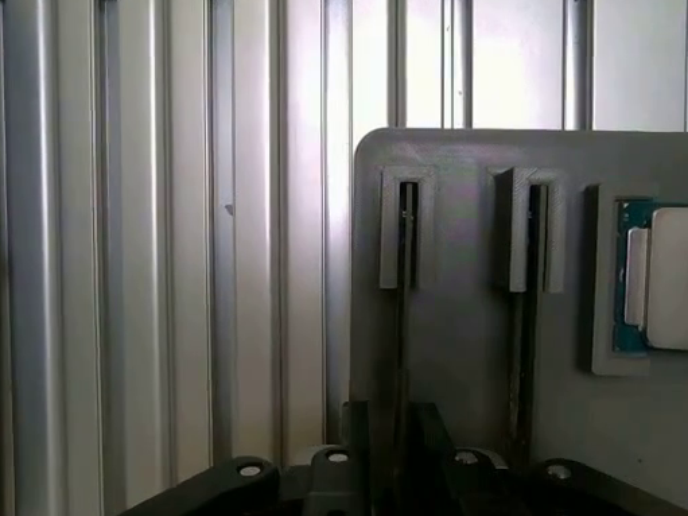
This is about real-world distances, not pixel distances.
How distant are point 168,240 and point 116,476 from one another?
0.287ft

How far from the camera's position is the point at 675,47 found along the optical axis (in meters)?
0.171

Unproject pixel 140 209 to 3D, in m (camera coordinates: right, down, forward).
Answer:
(-0.071, -0.017, 0.186)

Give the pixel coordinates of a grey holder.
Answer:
(462, 264)

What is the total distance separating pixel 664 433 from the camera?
16.8 centimetres

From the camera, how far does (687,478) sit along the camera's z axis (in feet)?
0.551

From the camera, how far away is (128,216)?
187 millimetres

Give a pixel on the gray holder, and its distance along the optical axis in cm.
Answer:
[457,330], 17.1 cm

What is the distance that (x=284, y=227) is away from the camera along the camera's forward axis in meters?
0.184

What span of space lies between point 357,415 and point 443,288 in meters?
0.054

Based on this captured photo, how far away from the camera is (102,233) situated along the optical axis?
0.189 m

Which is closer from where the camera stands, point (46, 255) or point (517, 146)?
point (517, 146)

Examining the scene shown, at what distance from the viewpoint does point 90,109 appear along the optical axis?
0.613 ft

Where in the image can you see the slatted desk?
(187, 264)

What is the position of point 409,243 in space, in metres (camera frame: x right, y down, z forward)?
(0.019, -0.004, 0.150)

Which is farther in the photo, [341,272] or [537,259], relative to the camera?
[341,272]

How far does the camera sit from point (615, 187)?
6.19 inches

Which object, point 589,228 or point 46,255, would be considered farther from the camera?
point 46,255

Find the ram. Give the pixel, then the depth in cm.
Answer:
(401, 318), 15.7 cm

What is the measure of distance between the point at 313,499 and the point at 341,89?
13.4 cm

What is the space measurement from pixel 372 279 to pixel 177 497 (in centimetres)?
9.7
